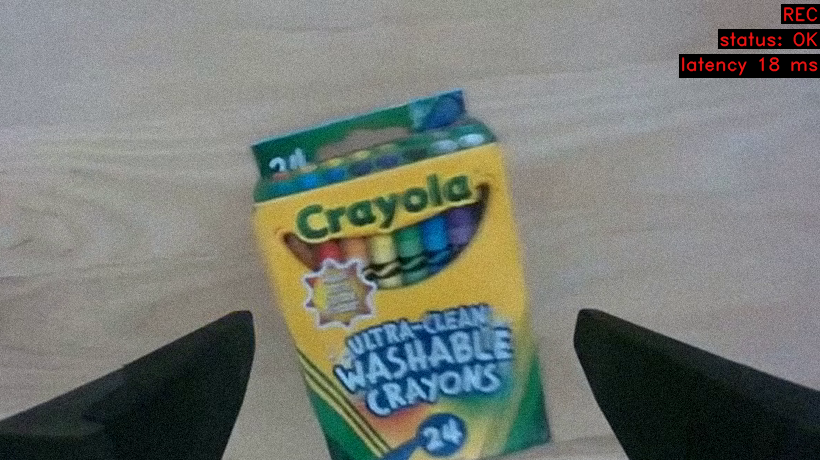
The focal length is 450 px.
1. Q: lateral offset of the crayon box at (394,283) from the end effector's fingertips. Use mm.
Centering the tool tip on the crayon box at (394,283) calls for a sideways translation of 5 mm left.
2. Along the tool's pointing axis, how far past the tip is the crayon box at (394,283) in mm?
Projected onto the approach axis, the distance from the fingertips to the crayon box at (394,283) comes to 27 mm.
